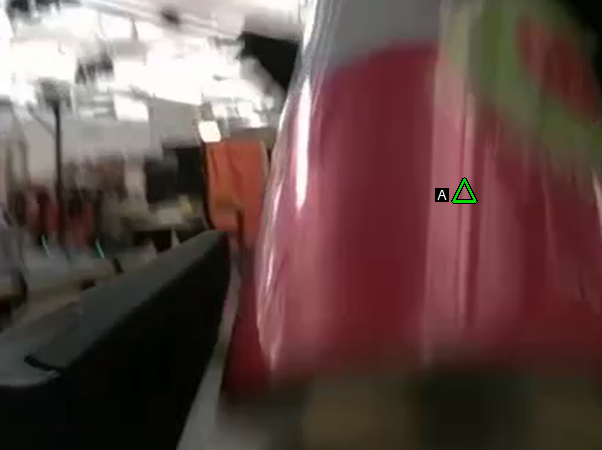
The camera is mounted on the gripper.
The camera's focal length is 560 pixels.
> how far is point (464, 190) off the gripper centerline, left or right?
0.1 in right
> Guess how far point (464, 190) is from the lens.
3.0 in
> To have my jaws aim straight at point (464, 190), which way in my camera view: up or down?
up
